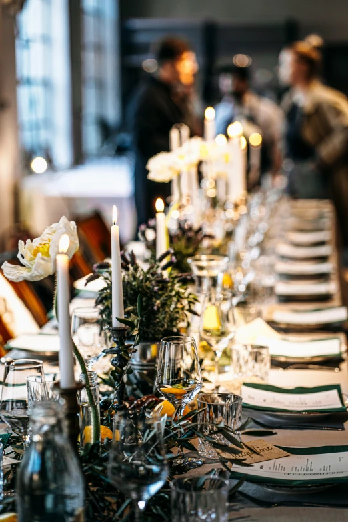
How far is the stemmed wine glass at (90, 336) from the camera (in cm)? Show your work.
Edge pixels: (80, 307), (102, 373)
Actual size ≈ 14.4 cm
Size in the image = √((102 - 80)² + (373 - 307)²) = 70 px
Focal length ≈ 1240 px
Distance from the camera = focal length × actual size / size in the image = 1240 × 14.4 / 70 = 255.1 cm
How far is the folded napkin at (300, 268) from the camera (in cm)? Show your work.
Edge pixels: (274, 267), (332, 268)
Actual size ≈ 19.0 cm
Size in the image = √((332 - 274)² + (268 - 267)²) = 58 px
Distance from the camera = focal length × actual size / size in the image = 1240 × 19.0 / 58 = 406.2 cm
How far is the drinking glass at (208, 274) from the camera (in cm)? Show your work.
Edge pixels: (187, 260), (228, 260)
Actual size ≈ 9.9 cm
Size in the image = 228 - 187 = 41 px
Distance from the camera = focal length × actual size / size in the image = 1240 × 9.9 / 41 = 299.4 cm
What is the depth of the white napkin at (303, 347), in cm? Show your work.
Edge pixels: (255, 344), (341, 346)
Actual size ≈ 19.8 cm
Size in the image = √((341 - 255)² + (346 - 344)²) = 86 px
Distance from the camera = focal length × actual size / size in the image = 1240 × 19.8 / 86 = 285.5 cm
